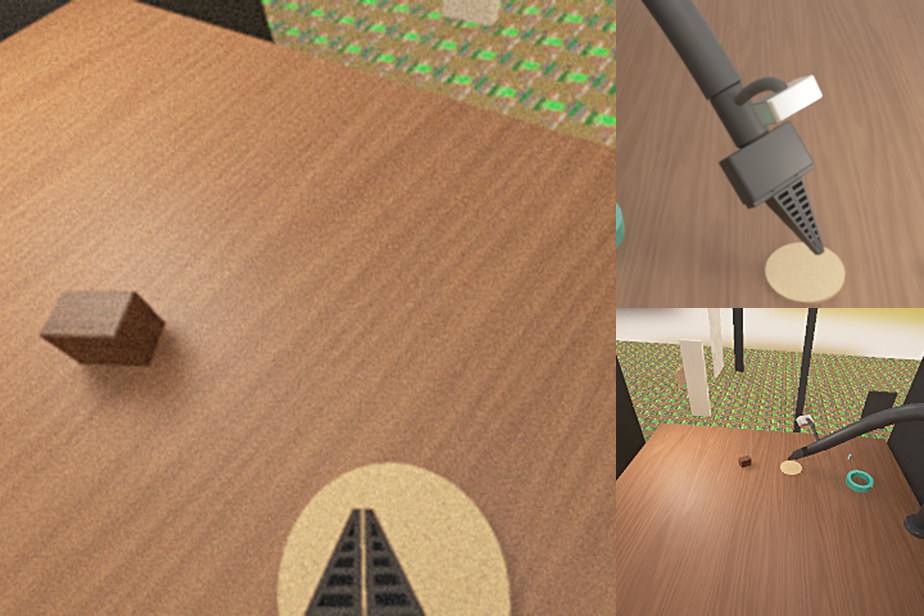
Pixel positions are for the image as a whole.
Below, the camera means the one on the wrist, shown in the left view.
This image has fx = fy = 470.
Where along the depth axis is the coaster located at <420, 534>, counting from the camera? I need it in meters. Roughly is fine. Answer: 0.19 meters
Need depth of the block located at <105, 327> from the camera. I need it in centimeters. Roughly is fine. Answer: 25 centimeters
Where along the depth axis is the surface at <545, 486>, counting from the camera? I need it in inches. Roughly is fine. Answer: 8 inches
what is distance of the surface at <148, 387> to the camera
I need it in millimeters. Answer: 270 millimeters
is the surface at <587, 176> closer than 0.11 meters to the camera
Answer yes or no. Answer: no
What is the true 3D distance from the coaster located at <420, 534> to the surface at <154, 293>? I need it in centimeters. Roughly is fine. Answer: 21 centimeters
